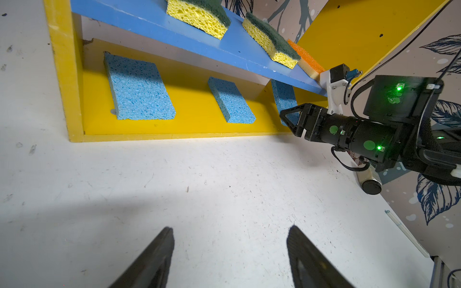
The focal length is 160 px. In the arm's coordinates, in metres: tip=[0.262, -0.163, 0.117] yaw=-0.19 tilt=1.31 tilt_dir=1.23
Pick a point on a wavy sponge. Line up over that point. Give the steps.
Wavy sponge: at (202, 13)
Where the gripper would land: (174, 270)
Error right in the picture ≈ -0.057 m (as if seen from straight overhead; perspective puts the point's pixel right of the landing spot)
Error up in the picture ≈ 0.166 m
Picture right, in the arm's axes = (cos(yaw), sin(yaw)) = (cos(-0.19), sin(-0.19)) = (0.982, -0.189)
Picture up, in the arm's axes = (-sin(yaw), cos(yaw)) = (0.189, 0.982)
Move = error right × picture right + error up × picture up = -0.057 × (0.982, -0.189) + 0.166 × (0.189, 0.982) = (-0.025, 0.174) m
Goal = tip + move = (0.262, -0.163) + (-0.025, 0.174) = (0.237, 0.011) m
Length of the move = √((-0.025)² + 0.174²) = 0.176 m
Lined up already (within 0.02 m)? 0.176 ≥ 0.02, so no
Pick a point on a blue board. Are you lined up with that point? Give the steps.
Blue board: at (140, 16)
Where the gripper would land: (174, 270)
Error right in the picture ≈ -0.096 m
Error up in the picture ≈ 0.120 m
Picture right, in the arm's axes = (cos(yaw), sin(yaw)) = (cos(-0.19), sin(-0.19)) = (0.982, -0.189)
Picture up, in the arm's axes = (-sin(yaw), cos(yaw)) = (0.189, 0.982)
Move = error right × picture right + error up × picture up = -0.096 × (0.982, -0.189) + 0.120 × (0.189, 0.982) = (-0.072, 0.136) m
Goal = tip + move = (0.262, -0.163) + (-0.072, 0.136) = (0.190, -0.027) m
Length of the move = √((-0.072)² + 0.136²) = 0.154 m
Lined up (within 0.02 m)? 0.154 ≥ 0.02, so no
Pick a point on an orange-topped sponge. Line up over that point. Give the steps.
Orange-topped sponge: at (308, 63)
Where the gripper would land: (174, 270)
Error right in the picture ≈ 0.165 m
Error up in the picture ≈ 0.322 m
Picture right, in the arm's axes = (cos(yaw), sin(yaw)) = (cos(-0.19), sin(-0.19)) = (0.982, -0.189)
Picture up, in the arm's axes = (-sin(yaw), cos(yaw)) = (0.189, 0.982)
Move = error right × picture right + error up × picture up = 0.165 × (0.982, -0.189) + 0.322 × (0.189, 0.982) = (0.223, 0.285) m
Goal = tip + move = (0.262, -0.163) + (0.223, 0.285) = (0.485, 0.122) m
Length of the move = √(0.223² + 0.285²) = 0.362 m
Lined up already (within 0.02 m)? 0.362 ≥ 0.02, so no
